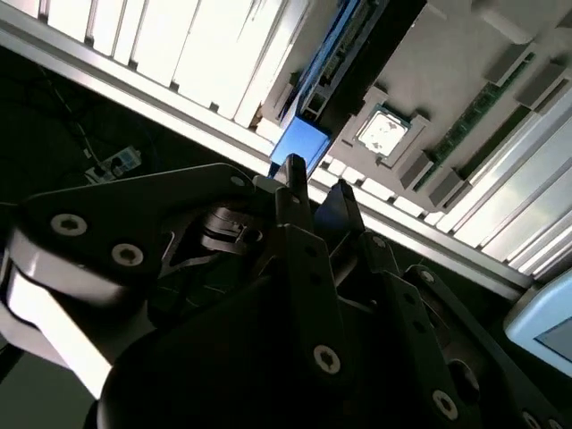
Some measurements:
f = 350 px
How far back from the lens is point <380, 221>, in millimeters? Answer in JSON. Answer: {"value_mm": 380}
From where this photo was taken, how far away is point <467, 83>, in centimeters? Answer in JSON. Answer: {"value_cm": 29.5}
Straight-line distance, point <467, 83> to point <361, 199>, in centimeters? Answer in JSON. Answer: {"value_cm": 14.2}
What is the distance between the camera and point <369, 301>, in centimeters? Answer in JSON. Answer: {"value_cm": 10.0}
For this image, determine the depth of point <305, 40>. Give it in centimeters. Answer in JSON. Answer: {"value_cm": 28.9}
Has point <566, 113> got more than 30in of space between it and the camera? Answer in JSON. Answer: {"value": false}
